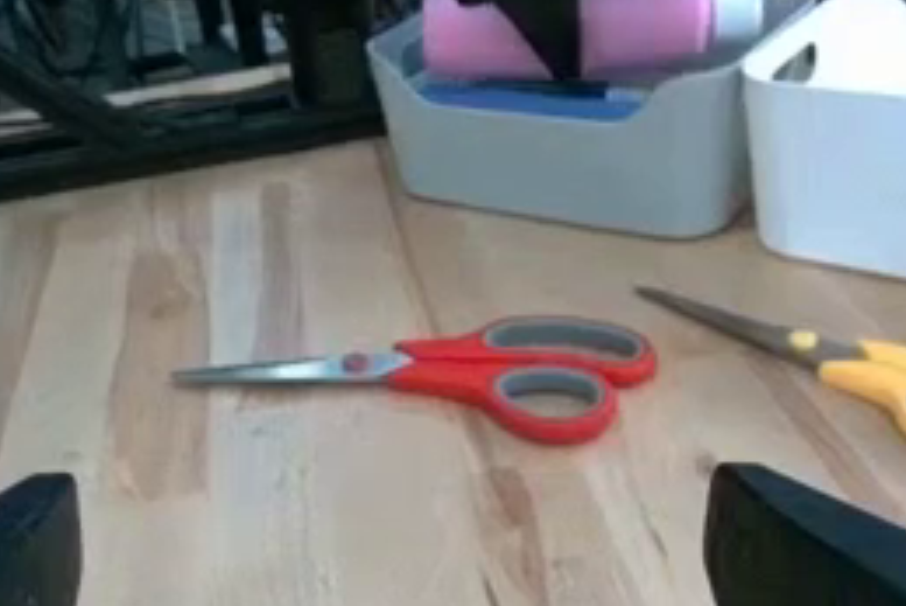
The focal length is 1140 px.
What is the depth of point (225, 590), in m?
0.37
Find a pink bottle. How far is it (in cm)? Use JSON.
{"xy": [655, 12], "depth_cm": 55.4}
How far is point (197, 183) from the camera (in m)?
0.69
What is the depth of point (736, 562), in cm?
10.3
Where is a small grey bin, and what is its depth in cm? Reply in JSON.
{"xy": [641, 173], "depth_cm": 51.3}
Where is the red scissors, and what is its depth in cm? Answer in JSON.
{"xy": [533, 359], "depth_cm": 44.0}
